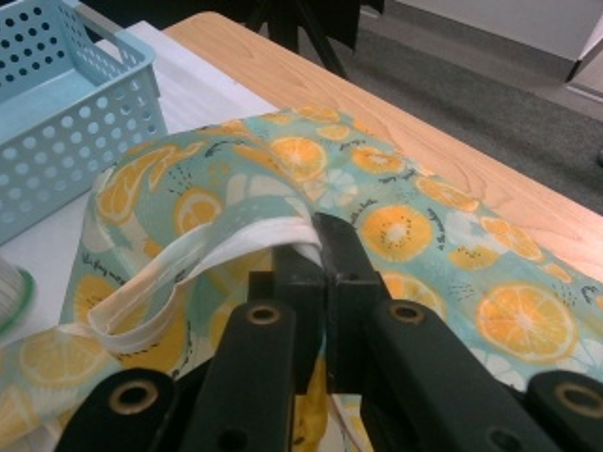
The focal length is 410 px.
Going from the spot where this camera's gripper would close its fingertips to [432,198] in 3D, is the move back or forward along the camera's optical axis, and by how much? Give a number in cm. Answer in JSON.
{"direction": "forward", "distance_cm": 21.1}

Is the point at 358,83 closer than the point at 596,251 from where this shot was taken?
No

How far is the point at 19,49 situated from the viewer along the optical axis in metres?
0.403

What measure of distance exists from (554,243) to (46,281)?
382 mm

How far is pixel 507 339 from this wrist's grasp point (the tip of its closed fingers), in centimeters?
20.2

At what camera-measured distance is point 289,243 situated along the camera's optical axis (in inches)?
3.71

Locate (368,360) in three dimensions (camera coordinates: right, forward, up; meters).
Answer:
(0.012, 0.078, -0.025)

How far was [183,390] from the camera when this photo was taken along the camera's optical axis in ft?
0.200

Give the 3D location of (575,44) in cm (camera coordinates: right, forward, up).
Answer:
(86.0, 134.6, 57.3)

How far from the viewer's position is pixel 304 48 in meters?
1.552

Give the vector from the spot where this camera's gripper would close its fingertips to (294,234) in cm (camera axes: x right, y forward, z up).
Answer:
(-0.2, -1.8, 0.4)

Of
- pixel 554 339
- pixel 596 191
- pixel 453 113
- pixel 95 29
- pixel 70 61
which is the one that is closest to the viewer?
pixel 554 339

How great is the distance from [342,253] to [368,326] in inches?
0.75

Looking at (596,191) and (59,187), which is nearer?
(59,187)

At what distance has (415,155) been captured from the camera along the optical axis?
1.250ft

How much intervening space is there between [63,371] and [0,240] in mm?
174

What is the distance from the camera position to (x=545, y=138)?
4.154ft

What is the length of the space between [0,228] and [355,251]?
0.320m

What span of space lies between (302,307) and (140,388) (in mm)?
33

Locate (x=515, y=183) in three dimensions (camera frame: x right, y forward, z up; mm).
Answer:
(180, 359, 36)

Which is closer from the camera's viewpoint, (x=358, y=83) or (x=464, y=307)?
(x=464, y=307)

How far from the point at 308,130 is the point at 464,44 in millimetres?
1455

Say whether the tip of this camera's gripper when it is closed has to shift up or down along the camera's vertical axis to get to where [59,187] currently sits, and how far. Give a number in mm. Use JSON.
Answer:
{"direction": "up", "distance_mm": 37}

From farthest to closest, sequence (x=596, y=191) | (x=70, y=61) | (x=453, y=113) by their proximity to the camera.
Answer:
(x=453, y=113) → (x=596, y=191) → (x=70, y=61)

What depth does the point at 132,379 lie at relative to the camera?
0.186ft

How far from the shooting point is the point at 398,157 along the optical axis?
36.8 cm

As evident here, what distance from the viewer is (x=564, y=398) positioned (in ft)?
0.188
